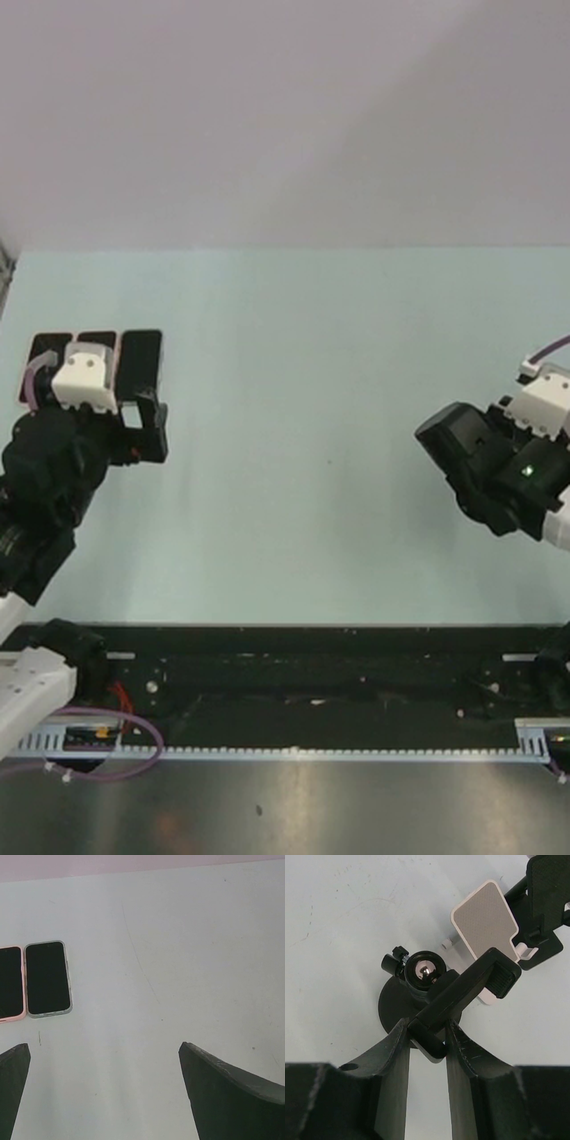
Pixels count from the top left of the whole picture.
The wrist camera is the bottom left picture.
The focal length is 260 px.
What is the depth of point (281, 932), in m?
0.520
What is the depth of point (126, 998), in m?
0.444
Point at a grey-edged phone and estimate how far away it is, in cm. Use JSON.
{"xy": [47, 977], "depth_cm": 45.2}
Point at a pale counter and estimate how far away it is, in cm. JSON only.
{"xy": [191, 955], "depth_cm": 49.0}
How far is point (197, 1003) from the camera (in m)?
0.443
